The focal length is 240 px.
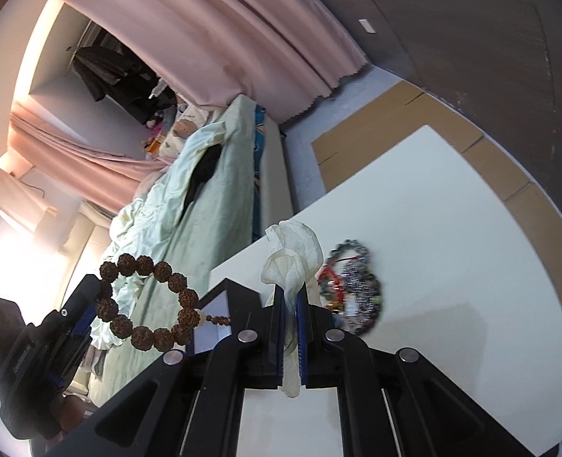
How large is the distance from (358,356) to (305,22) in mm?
1646

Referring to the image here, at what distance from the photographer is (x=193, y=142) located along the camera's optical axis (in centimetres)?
85.8

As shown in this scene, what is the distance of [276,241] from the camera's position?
0.140 m

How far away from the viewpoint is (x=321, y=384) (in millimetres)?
67

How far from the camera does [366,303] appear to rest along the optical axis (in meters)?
0.204

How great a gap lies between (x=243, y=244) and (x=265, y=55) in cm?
130.1

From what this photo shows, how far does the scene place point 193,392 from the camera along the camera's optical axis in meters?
0.062

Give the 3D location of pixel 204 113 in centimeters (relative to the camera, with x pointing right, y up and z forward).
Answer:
(-58.1, 86.6, 161.4)

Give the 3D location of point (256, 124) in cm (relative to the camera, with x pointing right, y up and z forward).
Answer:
(-13.9, 57.5, 123.5)

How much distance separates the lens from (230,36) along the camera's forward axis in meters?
1.091

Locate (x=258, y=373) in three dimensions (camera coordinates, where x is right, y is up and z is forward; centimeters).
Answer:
(-0.8, -4.7, 6.7)

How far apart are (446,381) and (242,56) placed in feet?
5.416

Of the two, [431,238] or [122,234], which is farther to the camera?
[122,234]

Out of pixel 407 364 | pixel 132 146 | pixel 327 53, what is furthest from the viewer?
pixel 132 146

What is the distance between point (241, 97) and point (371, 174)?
53.96 inches

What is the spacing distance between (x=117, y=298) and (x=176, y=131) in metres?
1.366

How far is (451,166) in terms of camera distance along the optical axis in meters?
0.202

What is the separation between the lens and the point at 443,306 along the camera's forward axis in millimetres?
156

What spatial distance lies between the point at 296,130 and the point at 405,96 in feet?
2.727

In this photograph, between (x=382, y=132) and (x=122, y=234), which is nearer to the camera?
(x=382, y=132)

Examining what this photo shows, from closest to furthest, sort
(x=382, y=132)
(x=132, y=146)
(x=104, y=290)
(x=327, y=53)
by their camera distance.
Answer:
(x=104, y=290)
(x=382, y=132)
(x=327, y=53)
(x=132, y=146)

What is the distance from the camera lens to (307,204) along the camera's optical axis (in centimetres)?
111.1

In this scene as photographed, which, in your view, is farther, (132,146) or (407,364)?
(132,146)
